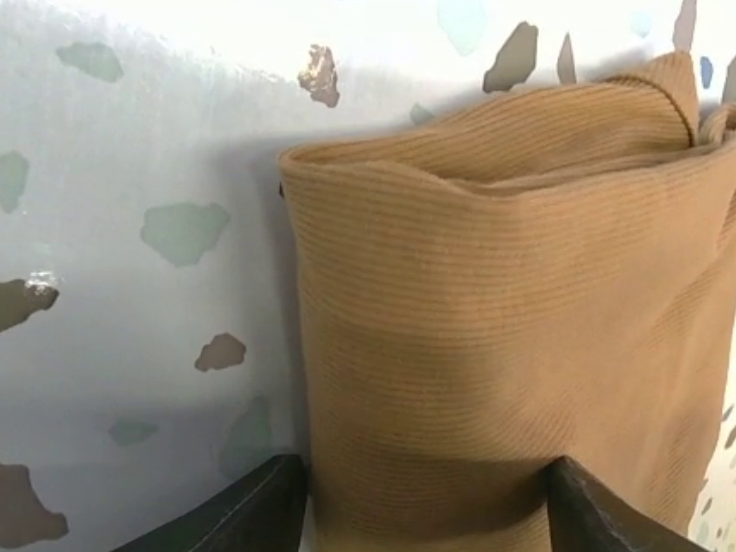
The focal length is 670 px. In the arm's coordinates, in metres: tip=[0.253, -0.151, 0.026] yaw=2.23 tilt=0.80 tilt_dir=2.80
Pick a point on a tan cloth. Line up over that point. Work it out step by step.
Tan cloth: pixel (522, 264)
Where the gripper would land: (421, 467)
Error right in the picture ≈ 0.006 m
Error up in the picture ≈ 0.051 m
Picture right, in the arm's axes = (cos(yaw), sin(yaw)) = (cos(2.23), sin(2.23)) = (-0.612, 0.790)
Picture up, in the arm's axes = (-sin(yaw), cos(yaw)) = (-0.790, -0.612)
Move = error right × picture right + error up × picture up = 0.006 × (-0.612, 0.790) + 0.051 × (-0.790, -0.612) = (-0.044, -0.026) m
Goal = tip + move = (0.253, -0.151) + (-0.044, -0.026) = (0.209, -0.177) m
Length of the move = √((-0.044)² + (-0.026)²) = 0.051 m
Already lined up (within 0.02 m)? 0.051 ≥ 0.02, so no
